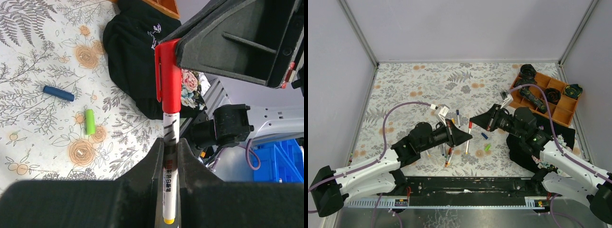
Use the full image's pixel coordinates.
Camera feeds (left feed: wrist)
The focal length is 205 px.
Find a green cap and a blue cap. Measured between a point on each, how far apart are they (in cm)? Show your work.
Green cap: at (89, 121), depth ≈ 32.4 cm
Blue cap: at (58, 93), depth ≈ 30.0 cm
Gap across the image ≈ 5.5 cm
Depth gap = 32.4 − 30.0 = 2.4 cm
Distance = √(gap across the image² + depth gap²) = √(5.5² + 2.4²) = 6.0 cm
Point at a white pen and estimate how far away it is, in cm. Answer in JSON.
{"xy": [170, 135], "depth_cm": 12.7}
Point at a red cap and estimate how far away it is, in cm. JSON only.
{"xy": [167, 71], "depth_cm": 11.1}
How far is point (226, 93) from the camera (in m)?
0.777
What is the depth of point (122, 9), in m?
0.451
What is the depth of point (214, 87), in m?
0.722
